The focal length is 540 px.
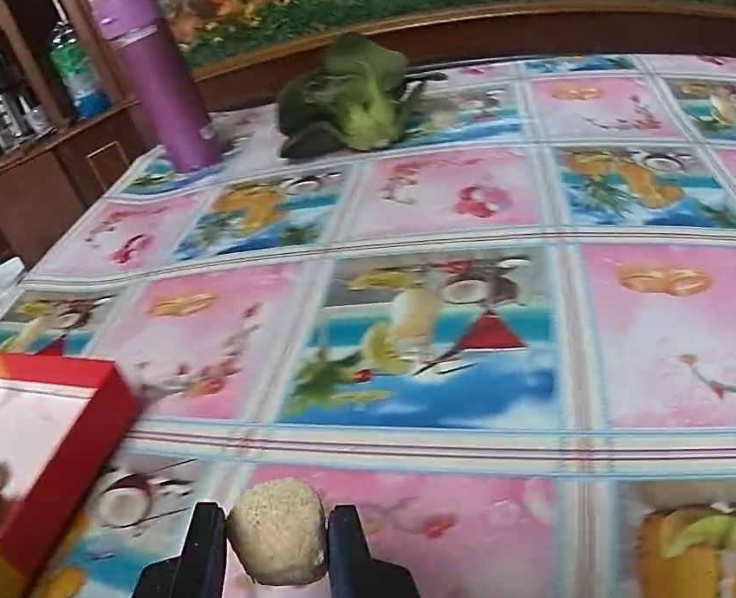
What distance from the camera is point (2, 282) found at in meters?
1.61

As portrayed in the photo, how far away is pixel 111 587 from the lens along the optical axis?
0.564 ft

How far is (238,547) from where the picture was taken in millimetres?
110

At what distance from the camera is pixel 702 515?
6.03 inches

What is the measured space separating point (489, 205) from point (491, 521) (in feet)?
0.73

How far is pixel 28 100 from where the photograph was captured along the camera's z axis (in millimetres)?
1429

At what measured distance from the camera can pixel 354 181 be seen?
1.376 feet

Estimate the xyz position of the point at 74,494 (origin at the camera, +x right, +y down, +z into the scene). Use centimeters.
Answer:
(-13.2, 8.7, 20.4)

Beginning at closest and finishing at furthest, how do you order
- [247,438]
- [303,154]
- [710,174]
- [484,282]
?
1. [247,438]
2. [484,282]
3. [710,174]
4. [303,154]

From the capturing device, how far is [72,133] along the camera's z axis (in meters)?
1.31

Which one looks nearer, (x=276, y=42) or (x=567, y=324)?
(x=567, y=324)

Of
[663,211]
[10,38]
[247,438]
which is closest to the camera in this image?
[247,438]

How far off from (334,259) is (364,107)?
0.579 ft

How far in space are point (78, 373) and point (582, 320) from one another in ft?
0.85

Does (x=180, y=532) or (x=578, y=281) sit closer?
(x=180, y=532)

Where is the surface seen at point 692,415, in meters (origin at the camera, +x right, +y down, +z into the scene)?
(0.136, 0.041, 0.187)

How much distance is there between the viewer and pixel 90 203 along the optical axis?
143.0cm

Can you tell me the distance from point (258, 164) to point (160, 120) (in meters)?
0.13

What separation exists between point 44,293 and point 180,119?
0.24 metres

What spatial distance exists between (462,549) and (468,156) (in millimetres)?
318

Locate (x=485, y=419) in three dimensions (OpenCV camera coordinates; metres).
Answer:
(0.048, 0.047, 0.210)

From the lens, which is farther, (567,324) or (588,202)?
(588,202)

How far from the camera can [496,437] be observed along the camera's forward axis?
20.2 cm
